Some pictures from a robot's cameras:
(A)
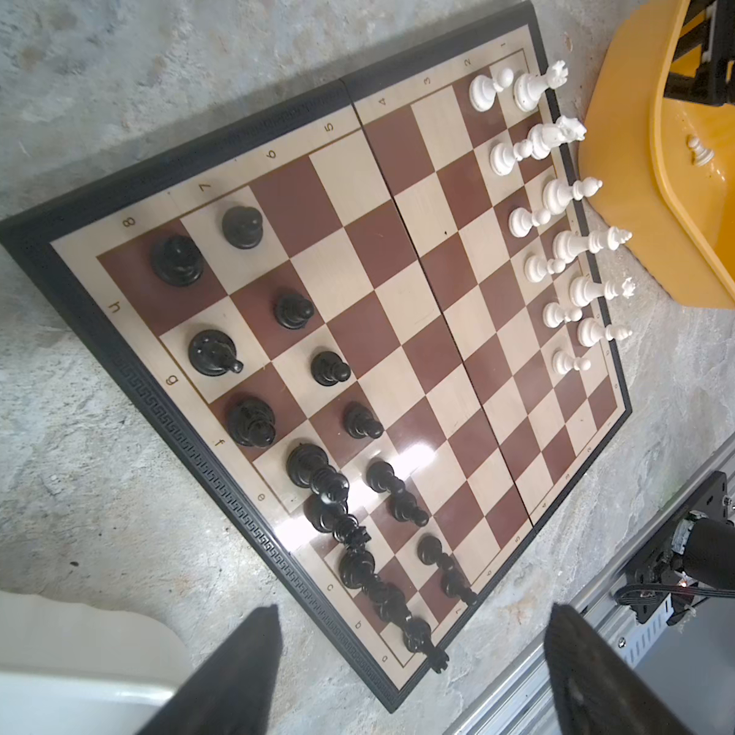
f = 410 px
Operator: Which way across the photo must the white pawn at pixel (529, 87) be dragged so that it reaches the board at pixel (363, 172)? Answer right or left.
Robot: left
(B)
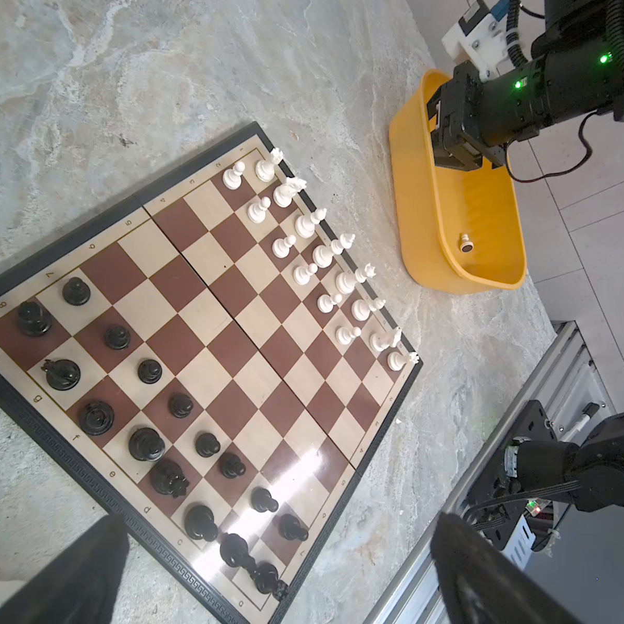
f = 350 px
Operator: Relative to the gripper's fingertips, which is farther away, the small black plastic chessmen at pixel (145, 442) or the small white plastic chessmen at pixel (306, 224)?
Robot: small white plastic chessmen
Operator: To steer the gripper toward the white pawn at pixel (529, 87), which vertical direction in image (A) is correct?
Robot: up
